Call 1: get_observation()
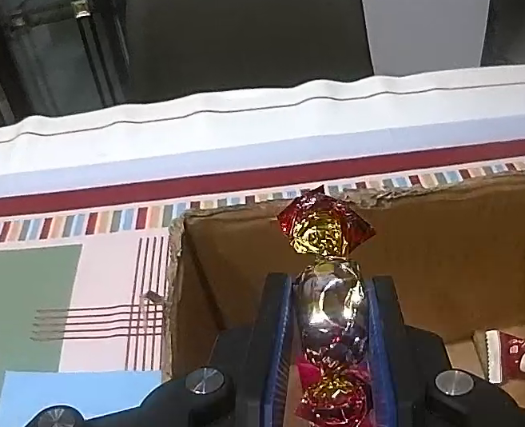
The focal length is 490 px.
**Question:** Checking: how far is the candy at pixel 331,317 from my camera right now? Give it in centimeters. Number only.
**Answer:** 10.8

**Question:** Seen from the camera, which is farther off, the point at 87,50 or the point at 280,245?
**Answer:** point at 87,50

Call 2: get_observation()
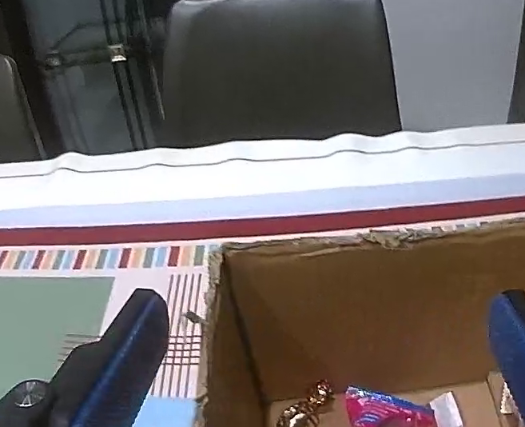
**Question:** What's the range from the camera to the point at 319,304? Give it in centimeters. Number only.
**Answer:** 25.6

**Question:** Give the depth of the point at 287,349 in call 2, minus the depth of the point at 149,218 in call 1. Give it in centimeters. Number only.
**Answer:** -14.9

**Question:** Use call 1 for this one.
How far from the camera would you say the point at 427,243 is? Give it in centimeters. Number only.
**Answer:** 23.2

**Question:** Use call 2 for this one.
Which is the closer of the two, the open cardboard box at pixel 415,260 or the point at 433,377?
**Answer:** open cardboard box at pixel 415,260

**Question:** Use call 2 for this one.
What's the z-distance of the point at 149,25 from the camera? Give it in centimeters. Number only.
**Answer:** 135.1

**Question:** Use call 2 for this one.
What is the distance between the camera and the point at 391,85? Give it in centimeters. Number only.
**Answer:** 76.1

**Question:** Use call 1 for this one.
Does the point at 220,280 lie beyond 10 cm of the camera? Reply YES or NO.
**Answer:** YES

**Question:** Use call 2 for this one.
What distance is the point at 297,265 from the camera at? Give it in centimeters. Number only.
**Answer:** 24.1

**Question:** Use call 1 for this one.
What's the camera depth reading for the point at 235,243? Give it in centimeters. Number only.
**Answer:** 22.6

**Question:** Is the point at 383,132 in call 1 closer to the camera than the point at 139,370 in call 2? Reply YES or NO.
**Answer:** NO

